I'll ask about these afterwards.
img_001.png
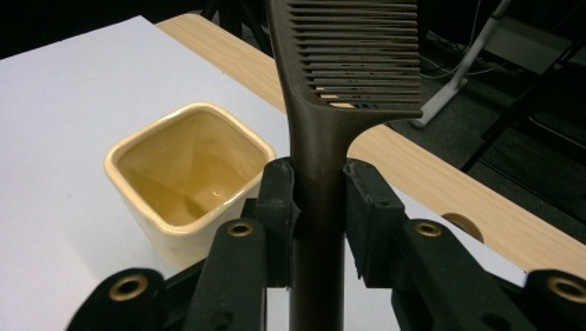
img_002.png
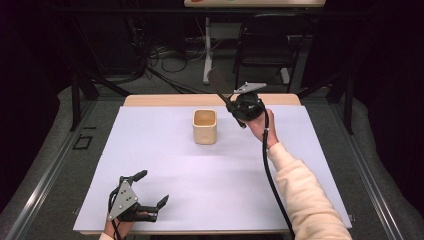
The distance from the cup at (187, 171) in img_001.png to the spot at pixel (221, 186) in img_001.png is 3.7 centimeters.
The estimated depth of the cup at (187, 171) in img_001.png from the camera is 24.3 centimeters.
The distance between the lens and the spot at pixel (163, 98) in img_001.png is 36.7 centimeters.
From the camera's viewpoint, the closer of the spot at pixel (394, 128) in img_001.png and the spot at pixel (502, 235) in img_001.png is the spot at pixel (502, 235) in img_001.png.
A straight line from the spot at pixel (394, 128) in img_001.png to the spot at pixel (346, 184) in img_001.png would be 129.5 centimeters long.
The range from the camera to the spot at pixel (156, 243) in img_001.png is 18.9 centimeters.
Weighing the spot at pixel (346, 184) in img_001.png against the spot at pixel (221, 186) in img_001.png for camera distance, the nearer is the spot at pixel (346, 184) in img_001.png.
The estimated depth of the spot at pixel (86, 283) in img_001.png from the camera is 23.1 centimeters.
